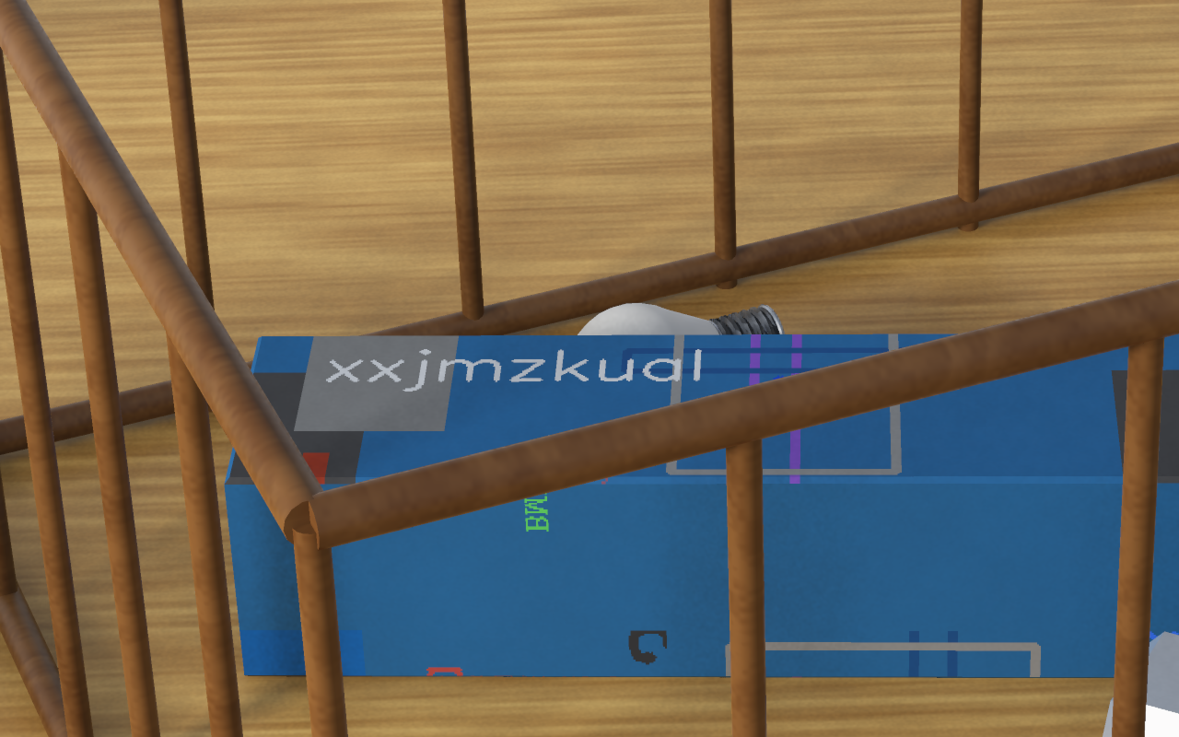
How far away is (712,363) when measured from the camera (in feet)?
2.09

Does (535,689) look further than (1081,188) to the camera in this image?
No

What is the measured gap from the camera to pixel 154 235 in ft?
1.52

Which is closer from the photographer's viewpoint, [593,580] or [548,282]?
[593,580]

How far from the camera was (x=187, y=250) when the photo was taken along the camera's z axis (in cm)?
68.4

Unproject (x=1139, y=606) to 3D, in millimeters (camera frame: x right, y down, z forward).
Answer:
(65, 28, 465)

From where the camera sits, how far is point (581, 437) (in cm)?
42.3

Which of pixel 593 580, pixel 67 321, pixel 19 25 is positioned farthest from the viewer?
pixel 67 321

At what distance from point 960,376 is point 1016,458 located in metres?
0.18

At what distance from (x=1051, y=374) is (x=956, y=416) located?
0.065ft

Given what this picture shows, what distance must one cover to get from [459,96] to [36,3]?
18.3 centimetres

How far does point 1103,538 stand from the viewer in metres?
0.61

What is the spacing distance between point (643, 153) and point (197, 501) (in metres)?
0.32

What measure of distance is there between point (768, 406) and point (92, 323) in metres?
0.12

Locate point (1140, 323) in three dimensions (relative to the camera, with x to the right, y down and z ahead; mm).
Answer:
(62, -5, 442)

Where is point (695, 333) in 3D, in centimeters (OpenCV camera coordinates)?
(1.9, -0.6, 68.0)

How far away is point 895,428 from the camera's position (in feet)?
2.03

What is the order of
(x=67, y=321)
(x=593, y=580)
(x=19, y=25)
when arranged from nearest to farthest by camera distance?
(x=19, y=25), (x=593, y=580), (x=67, y=321)

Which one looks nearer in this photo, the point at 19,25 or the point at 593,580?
the point at 19,25

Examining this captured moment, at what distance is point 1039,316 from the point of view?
44.0cm

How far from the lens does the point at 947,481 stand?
606mm

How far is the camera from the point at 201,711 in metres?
0.63

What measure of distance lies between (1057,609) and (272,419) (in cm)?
22.1
